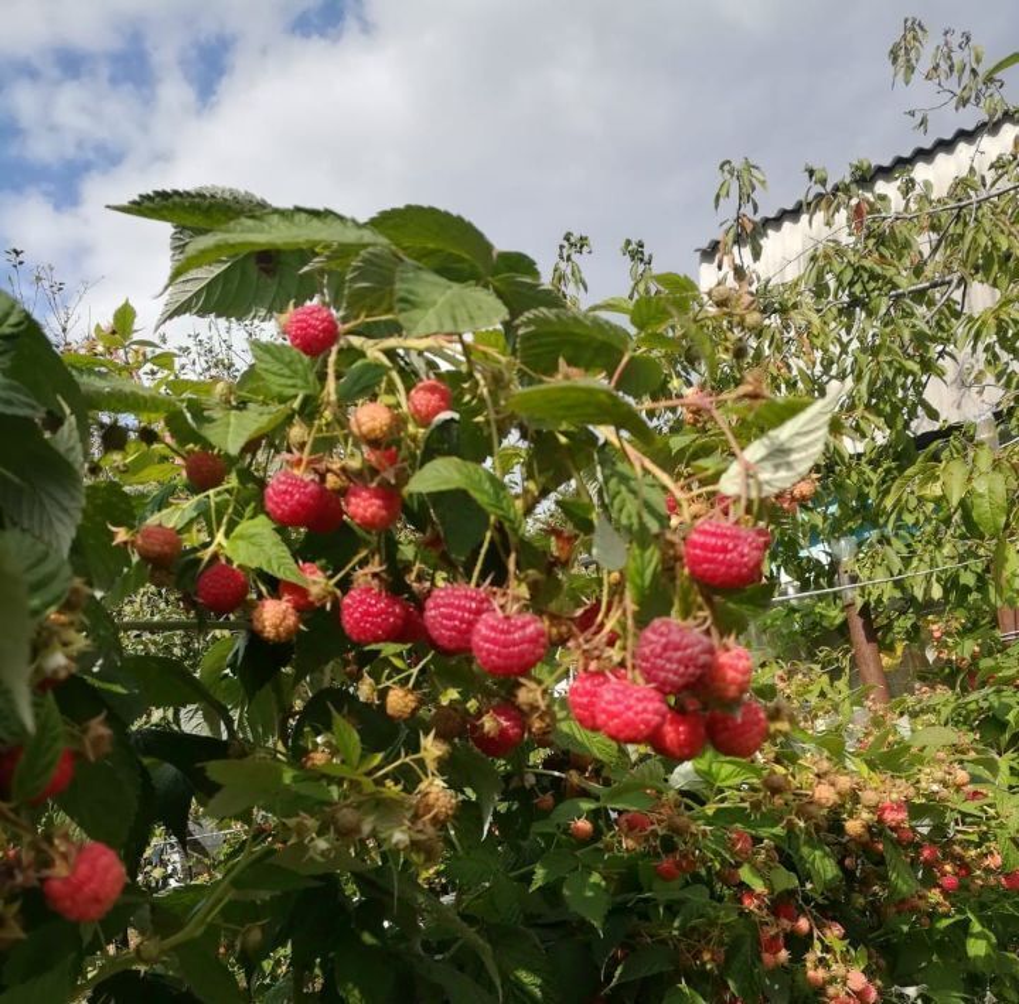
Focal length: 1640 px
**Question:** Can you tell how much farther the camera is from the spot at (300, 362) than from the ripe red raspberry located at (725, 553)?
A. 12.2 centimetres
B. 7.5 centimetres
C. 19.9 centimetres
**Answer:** B

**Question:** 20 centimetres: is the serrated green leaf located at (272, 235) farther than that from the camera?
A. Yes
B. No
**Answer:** A

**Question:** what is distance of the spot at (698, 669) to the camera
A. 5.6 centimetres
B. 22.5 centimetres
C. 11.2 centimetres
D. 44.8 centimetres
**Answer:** D

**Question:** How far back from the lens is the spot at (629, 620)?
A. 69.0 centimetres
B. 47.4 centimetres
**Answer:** B

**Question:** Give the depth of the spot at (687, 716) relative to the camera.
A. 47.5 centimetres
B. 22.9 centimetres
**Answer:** A

